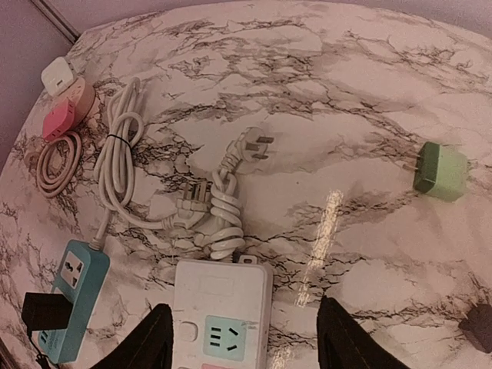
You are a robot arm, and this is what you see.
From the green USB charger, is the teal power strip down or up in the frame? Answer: Down.
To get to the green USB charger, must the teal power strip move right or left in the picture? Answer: Right.
